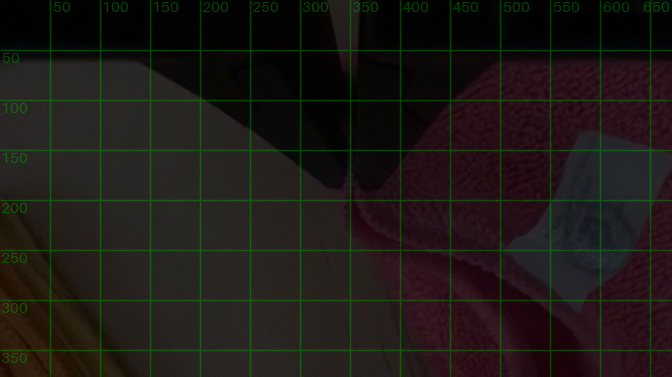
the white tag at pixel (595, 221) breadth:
2.1 cm
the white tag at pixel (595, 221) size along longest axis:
3.9 cm
